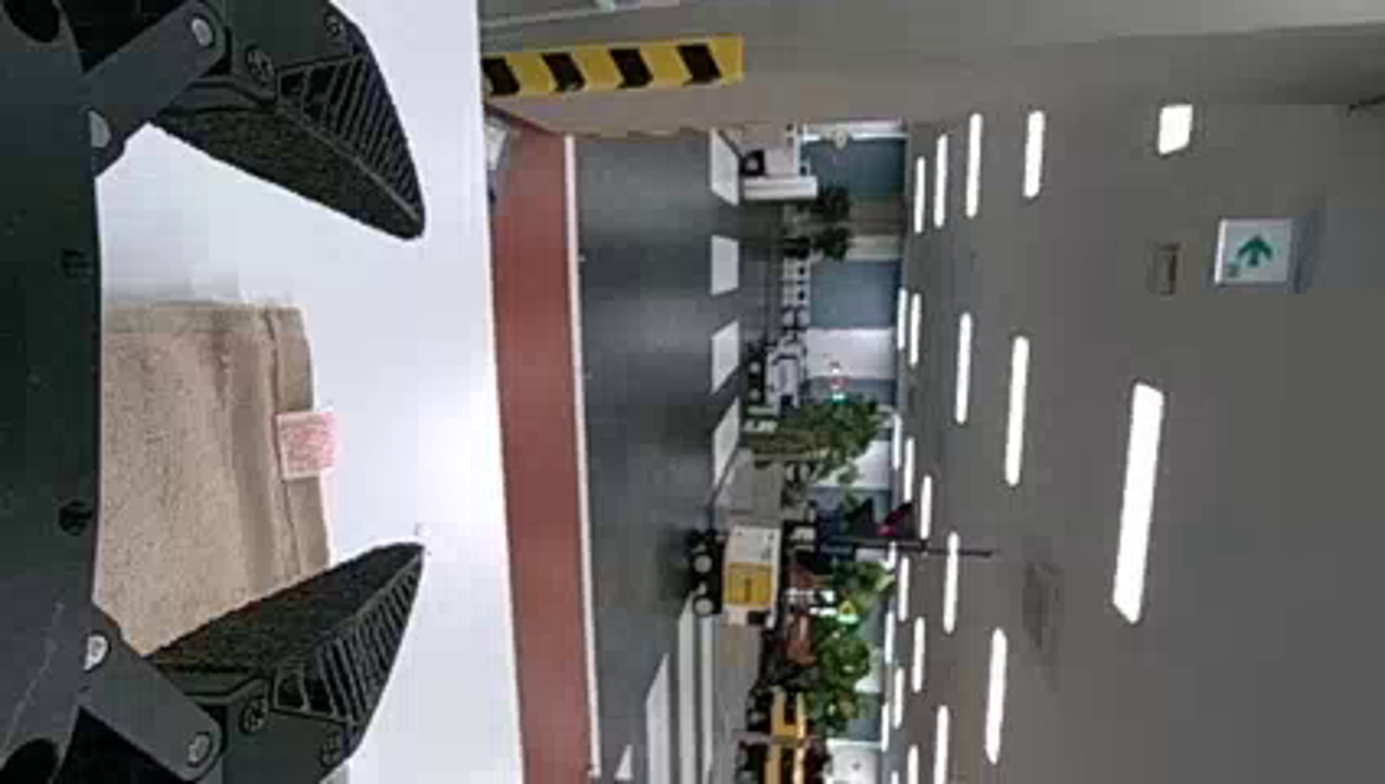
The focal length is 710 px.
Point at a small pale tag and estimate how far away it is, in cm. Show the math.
Pixel: (305, 429)
Edges: (305, 413), (305, 478)
Size in pixels = 478 - 413 = 65 px
True size ≈ 2.6 cm
Depth = focal length × true size / size in pixels = 710 × 2.6 / 65 = 28.4 cm
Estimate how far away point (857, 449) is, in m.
9.346
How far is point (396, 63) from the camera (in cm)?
35.5
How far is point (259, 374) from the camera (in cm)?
26.6
